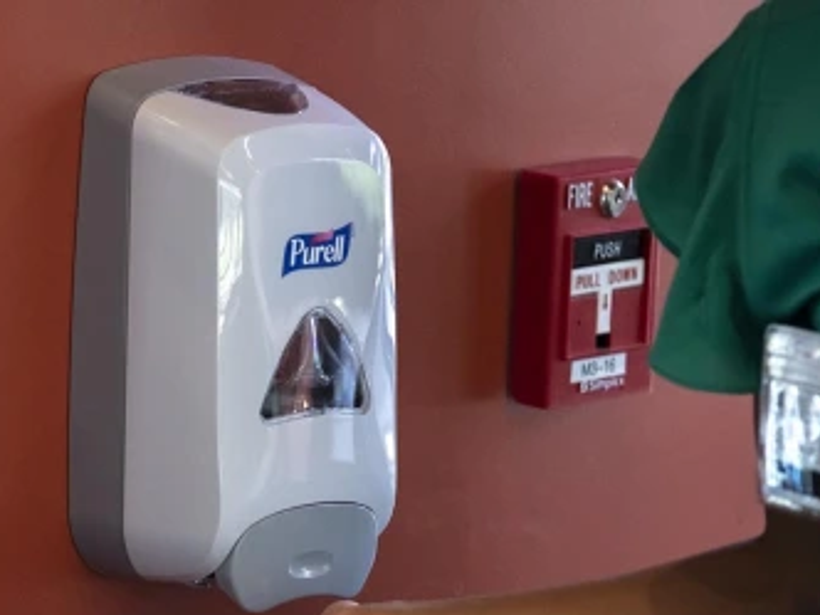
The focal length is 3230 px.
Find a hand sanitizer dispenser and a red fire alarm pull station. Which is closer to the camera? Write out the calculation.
Hand sanitizer dispenser: pixel (233, 334), depth ≈ 159.1 cm
Red fire alarm pull station: pixel (581, 285), depth ≈ 188.6 cm
Depths: 159.1 < 188.6
Closer: hand sanitizer dispenser
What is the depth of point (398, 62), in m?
1.774
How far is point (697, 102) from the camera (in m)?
1.556
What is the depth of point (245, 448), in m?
1.603
